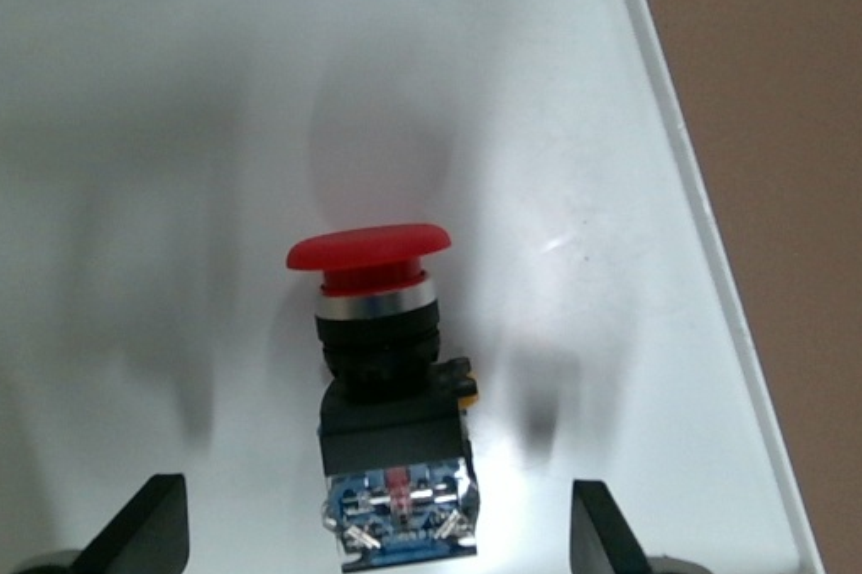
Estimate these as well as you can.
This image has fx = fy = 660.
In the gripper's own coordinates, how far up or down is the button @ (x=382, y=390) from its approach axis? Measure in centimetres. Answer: Looks like 3.0 centimetres up.
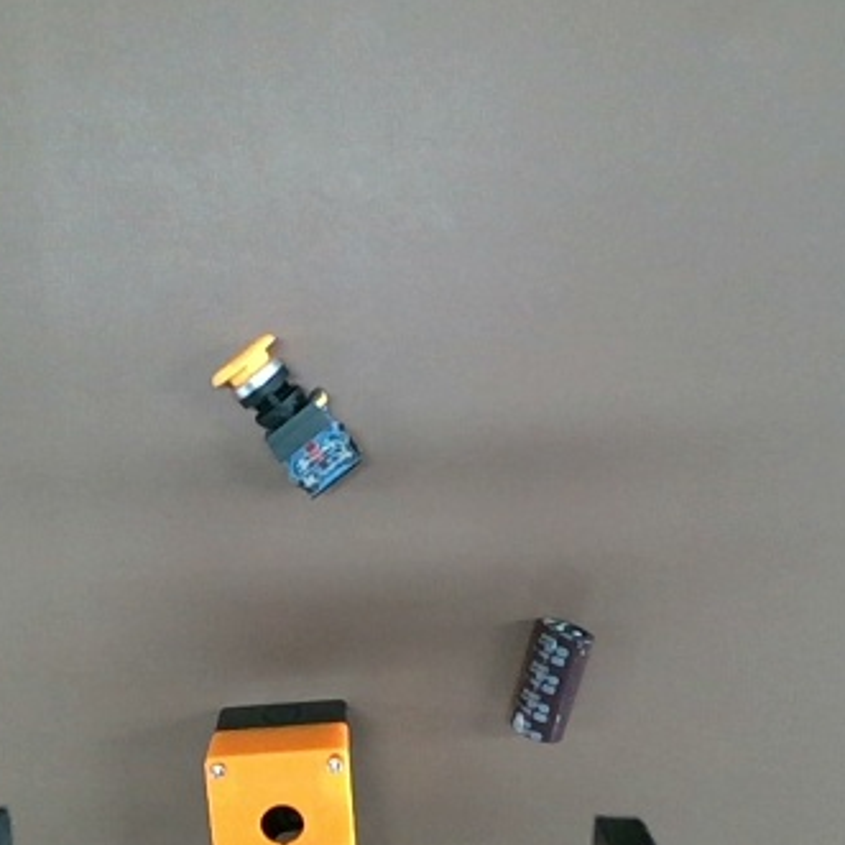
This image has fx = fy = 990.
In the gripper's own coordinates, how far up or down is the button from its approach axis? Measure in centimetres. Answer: Looks like 4.9 centimetres up.
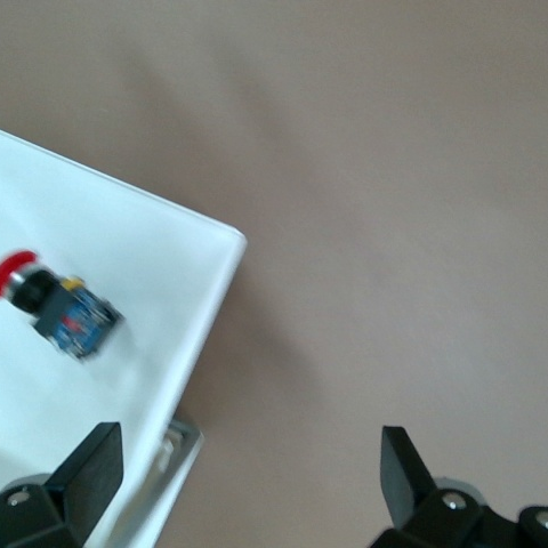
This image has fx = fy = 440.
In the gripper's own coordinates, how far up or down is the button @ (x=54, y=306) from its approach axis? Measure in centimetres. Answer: Looks like 2.7 centimetres up.
